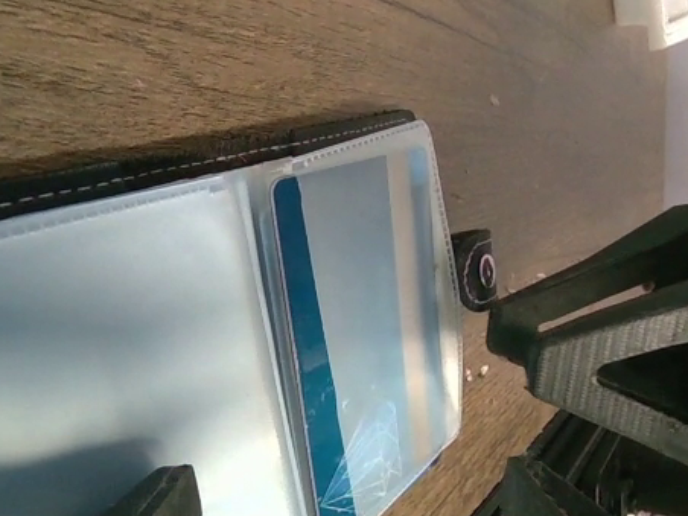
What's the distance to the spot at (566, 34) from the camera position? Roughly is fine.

31 centimeters from the camera.

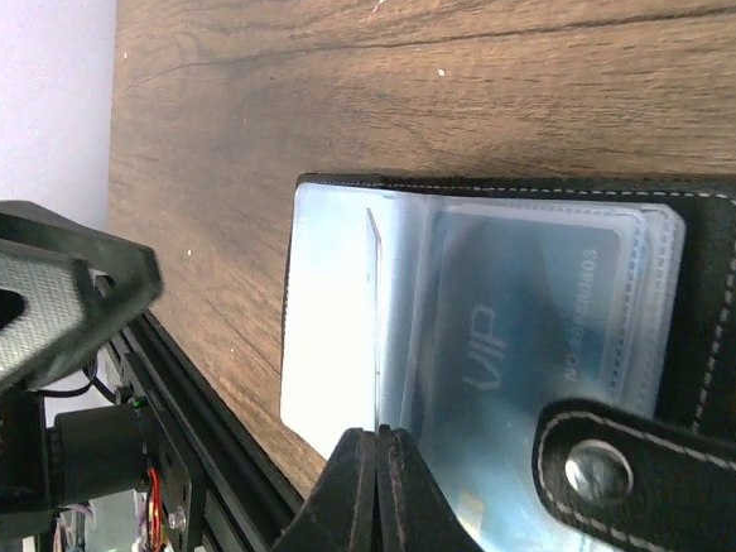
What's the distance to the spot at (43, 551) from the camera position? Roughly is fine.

105 centimeters from the camera.

